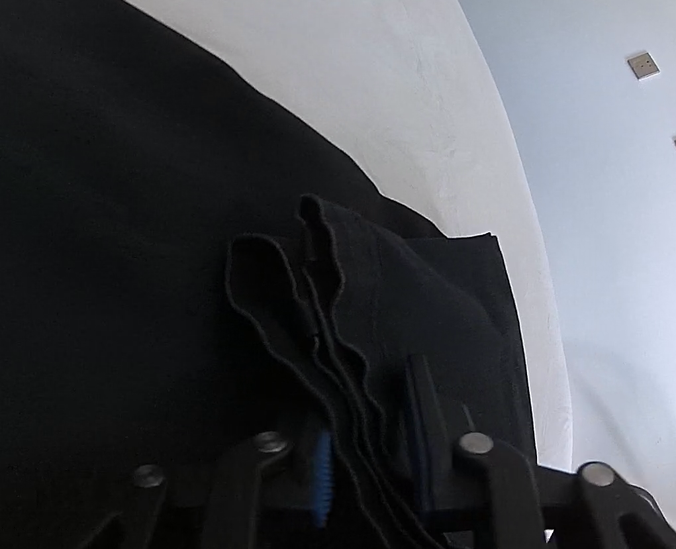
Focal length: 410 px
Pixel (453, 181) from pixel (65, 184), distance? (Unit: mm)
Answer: 255
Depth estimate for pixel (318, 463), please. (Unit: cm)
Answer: 7.5
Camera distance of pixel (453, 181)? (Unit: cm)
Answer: 28.5
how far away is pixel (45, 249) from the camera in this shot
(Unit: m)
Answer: 0.087
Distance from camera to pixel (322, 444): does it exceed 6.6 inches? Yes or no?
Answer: no
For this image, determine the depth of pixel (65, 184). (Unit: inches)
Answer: 3.7
